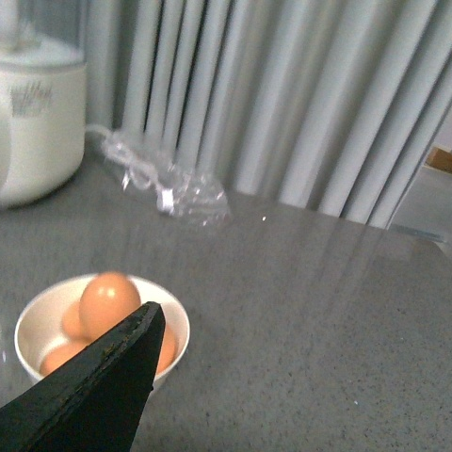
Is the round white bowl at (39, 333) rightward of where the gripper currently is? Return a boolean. False
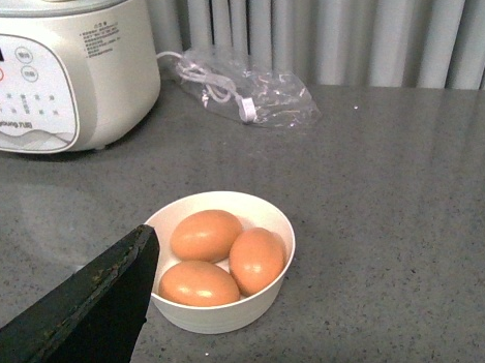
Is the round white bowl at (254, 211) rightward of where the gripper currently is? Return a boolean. False
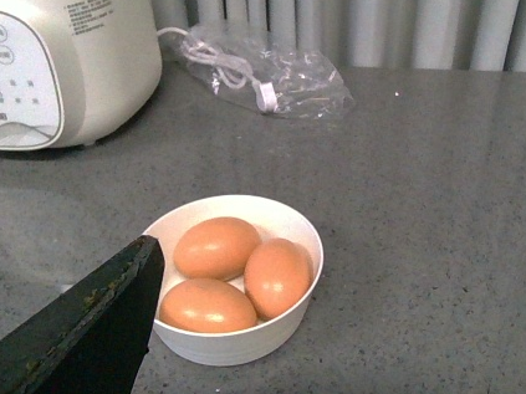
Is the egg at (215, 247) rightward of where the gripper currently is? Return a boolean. False
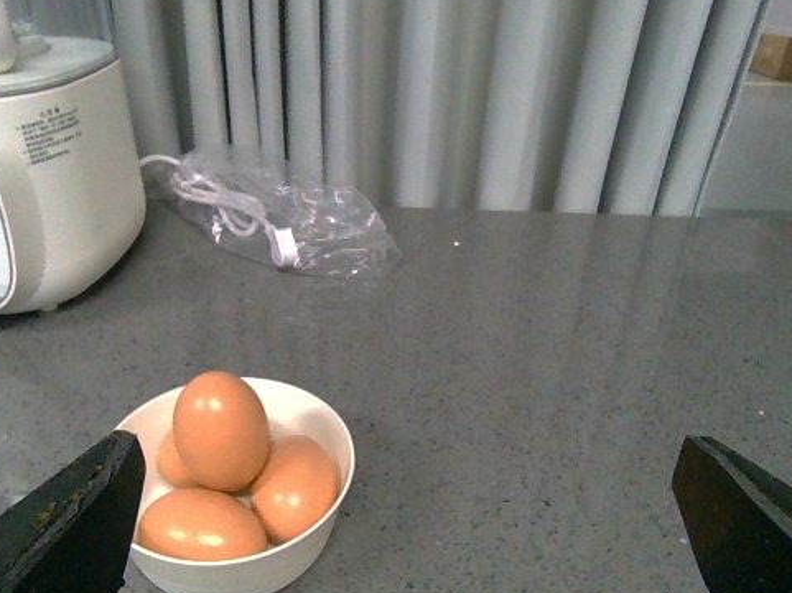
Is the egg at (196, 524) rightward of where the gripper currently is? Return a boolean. False
